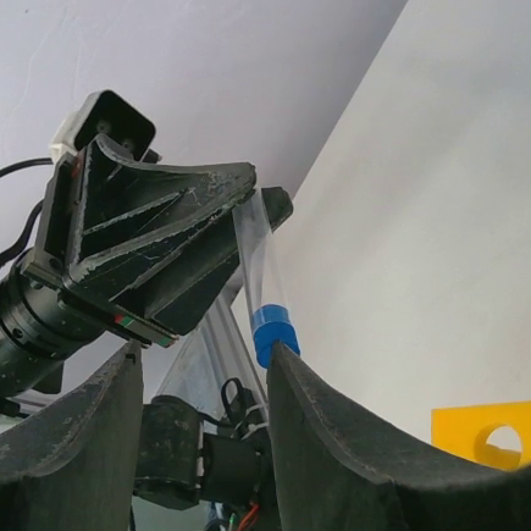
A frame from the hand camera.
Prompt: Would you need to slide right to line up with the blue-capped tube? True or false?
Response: True

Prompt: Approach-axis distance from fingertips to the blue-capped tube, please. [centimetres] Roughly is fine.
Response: About 2 centimeters

